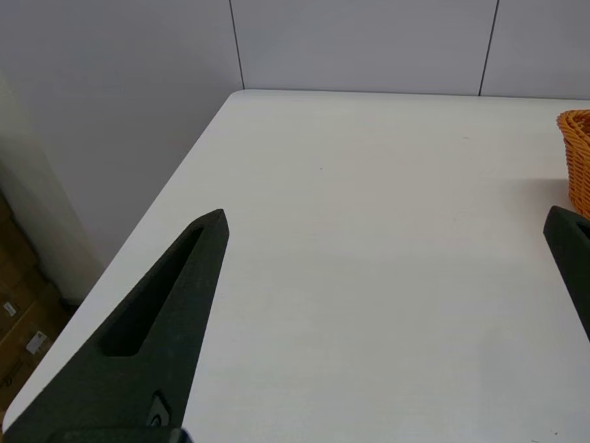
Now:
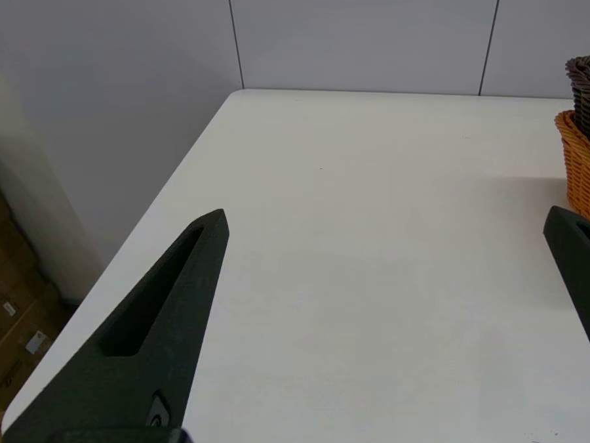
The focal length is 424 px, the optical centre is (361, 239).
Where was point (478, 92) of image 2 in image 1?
[479, 92]
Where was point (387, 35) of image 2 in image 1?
[388, 35]
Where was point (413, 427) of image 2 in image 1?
[415, 428]
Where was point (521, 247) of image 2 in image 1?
[522, 247]
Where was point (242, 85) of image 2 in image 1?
[243, 85]
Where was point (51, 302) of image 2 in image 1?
[52, 302]
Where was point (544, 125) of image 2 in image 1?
[546, 126]
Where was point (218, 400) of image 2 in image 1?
[219, 401]
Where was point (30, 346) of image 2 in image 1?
[30, 347]
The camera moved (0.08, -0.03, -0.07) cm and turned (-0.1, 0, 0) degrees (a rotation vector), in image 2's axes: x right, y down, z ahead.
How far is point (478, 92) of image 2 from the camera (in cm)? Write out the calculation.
Same point in image 1: (479, 92)
Lens distortion: small
Corrected for the turn = (479, 92) rotated by (0.1, 0, 0) degrees = (479, 91)
Shift in x = 479 - 478 = 1 px, too small to triangulate
Estimated depth ≈ 71.0 cm
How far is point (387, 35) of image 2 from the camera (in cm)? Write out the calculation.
Same point in image 1: (388, 35)
Lens distortion: small
Corrected for the turn = (388, 35) rotated by (0.1, 0, 0) degrees = (388, 34)
Shift in x = 388 - 387 = 1 px, too small to triangulate
Estimated depth ≈ 65.1 cm
